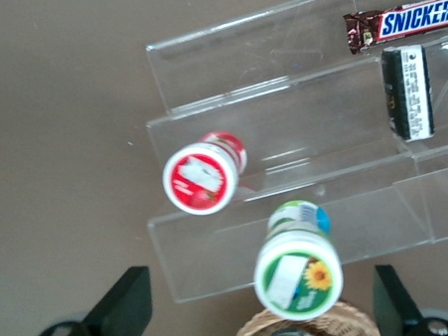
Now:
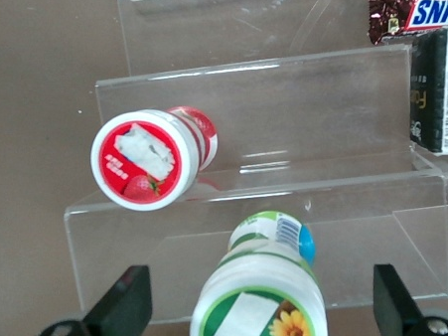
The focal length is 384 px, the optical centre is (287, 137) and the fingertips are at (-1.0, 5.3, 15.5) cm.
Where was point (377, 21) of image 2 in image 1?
[355, 35]
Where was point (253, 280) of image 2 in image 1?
[289, 247]
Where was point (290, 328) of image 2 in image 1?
[316, 273]
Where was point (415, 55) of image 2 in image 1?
[384, 66]
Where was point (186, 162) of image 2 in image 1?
[230, 176]
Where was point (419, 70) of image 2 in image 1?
[387, 80]
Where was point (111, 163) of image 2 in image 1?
[179, 185]
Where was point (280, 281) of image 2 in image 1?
[306, 245]
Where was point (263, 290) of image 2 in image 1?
[296, 252]
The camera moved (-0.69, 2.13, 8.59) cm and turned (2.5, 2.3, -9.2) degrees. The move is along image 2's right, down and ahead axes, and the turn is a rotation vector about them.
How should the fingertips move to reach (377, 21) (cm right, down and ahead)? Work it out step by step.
Same point in image 1: (355, 35)
Lens distortion: small
With the camera's turn undone = (355, 35) rotated by (-2.5, -2.3, 9.2) degrees = (352, 64)
Shift in y = 64 − 21 = 43 px
Pixels from centre = 64 − 137 = -73 px
Depth = (focal length × move down − pixels from centre × move ahead) / shift = (384 × 2.13 − (-73) × 8.59) / 43 = (817.92 − (-627.07)) / 43 = 1444.99 / 43 = 33.6 cm
Right of the camera = (x − centre x) × depth / focal length = (377 − 287) × 33.6 / 384 = 7.9 cm
Down from the camera = (y − centre y) × depth / focal length = (21 − 137) × 33.6 / 384 = -10.2 cm
Offset = (right, down, depth) − fingertips = (7.9, -10.2, 33.6) − (-1.0, 5.3, 15.5) = (8.9, -15.5, 18.1) cm
Between the fingers? no
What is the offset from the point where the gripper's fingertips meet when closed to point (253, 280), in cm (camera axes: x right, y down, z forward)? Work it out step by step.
Same point in image 1: (289, 247)
Lens distortion: small
With the camera's turn undone = (289, 247) rotated by (-2.5, -2.3, 9.2) degrees = (254, 263)
Shift in y = 263 − 280 = -17 px
Pixels from centre = 263 − 137 = 126 px
Depth = (focal length × move down − pixels from centre × move ahead) / shift = (384 × 2.13 − 126 × 8.59) / (-17) = (817.92 − 1082.34) / (-17) = -264.42 / (-17) = 15.6 cm
Right of the camera = (x − centre x) × depth / focal length = (253 − 287) × 15.6 / 384 = -1.4 cm
Down from the camera = (y − centre y) × depth / focal length = (280 − 137) × 15.6 / 384 = 5.8 cm
Offset = (right, down, depth) − fingertips = (-1.4, 5.8, 15.6) − (-1.0, 5.3, 15.5) = (-0.4, 0.5, 0.1) cm
Between the fingers? yes
